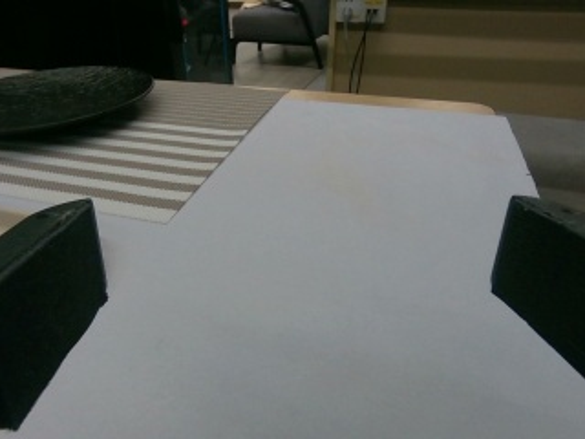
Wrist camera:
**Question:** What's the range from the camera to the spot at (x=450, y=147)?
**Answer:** Approximately 33.1 cm

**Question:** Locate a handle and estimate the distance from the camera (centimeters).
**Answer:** No handle in view

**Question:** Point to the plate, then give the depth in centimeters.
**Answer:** (x=39, y=99), 41.7 cm

